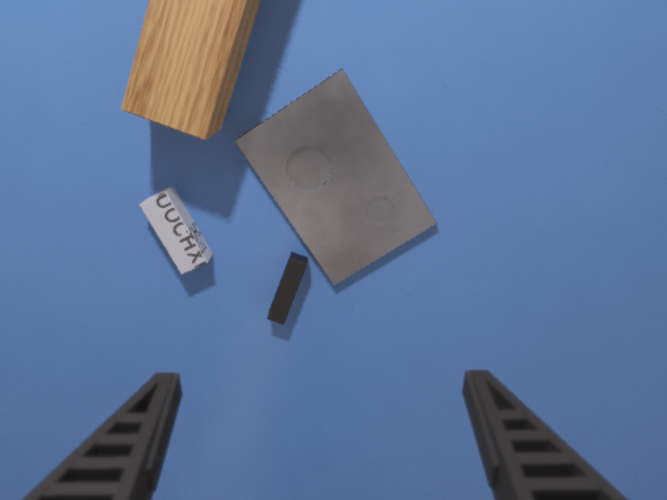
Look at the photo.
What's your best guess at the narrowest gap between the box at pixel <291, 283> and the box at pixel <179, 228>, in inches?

2.2

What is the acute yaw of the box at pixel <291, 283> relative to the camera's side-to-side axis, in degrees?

69

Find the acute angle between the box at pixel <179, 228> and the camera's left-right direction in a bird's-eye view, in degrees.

64

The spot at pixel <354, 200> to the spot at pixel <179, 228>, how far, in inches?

5.0

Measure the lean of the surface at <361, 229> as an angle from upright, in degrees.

90

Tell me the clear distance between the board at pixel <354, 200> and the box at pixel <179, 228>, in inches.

2.3

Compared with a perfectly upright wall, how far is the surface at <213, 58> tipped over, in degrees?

90

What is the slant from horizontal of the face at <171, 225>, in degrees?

0

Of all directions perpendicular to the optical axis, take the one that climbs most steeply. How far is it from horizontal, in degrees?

17

